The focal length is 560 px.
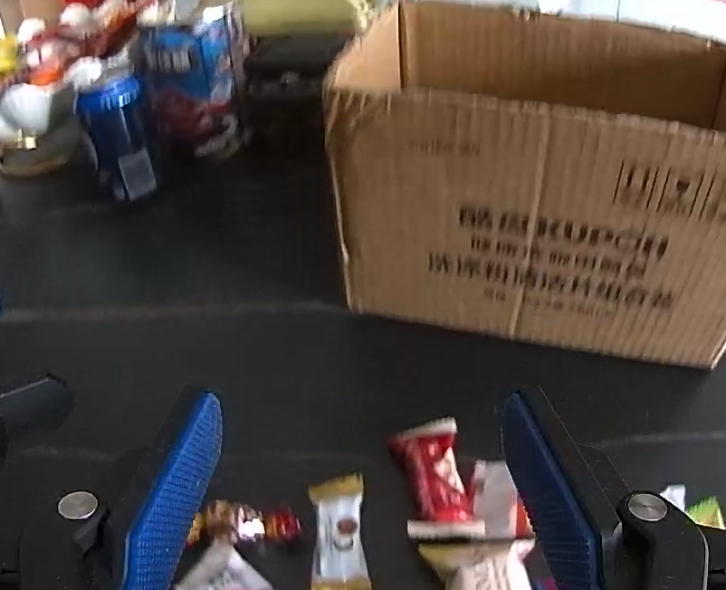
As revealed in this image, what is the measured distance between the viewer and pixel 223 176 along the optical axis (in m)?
0.468

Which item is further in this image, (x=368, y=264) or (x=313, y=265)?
(x=313, y=265)

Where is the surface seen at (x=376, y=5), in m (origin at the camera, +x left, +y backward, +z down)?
(-0.013, -0.494, -0.282)

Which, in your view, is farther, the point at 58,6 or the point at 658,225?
the point at 58,6

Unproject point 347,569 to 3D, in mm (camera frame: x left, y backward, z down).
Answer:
(7, -230, 124)

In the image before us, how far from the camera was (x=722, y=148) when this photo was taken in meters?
0.191

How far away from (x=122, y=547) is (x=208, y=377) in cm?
25.0

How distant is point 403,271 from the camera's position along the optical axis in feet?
0.997

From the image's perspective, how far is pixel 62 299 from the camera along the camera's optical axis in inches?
14.48

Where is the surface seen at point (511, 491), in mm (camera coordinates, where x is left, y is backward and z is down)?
(-70, -247, 94)

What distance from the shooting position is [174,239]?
0.410 meters

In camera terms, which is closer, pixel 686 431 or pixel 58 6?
pixel 686 431

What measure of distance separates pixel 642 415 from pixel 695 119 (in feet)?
0.665

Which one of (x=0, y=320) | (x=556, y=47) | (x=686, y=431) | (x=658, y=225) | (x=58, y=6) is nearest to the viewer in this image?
(x=658, y=225)

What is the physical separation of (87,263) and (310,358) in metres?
0.205

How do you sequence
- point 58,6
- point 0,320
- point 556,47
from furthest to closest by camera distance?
point 58,6 > point 0,320 > point 556,47

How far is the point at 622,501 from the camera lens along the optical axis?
78 millimetres

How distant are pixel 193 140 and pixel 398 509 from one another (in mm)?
364

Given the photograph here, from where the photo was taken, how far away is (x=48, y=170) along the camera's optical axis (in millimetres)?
506

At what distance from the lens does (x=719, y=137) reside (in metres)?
0.189

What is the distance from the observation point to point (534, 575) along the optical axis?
220 millimetres

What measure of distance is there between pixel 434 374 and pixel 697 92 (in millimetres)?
252

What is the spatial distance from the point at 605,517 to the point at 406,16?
0.341 meters
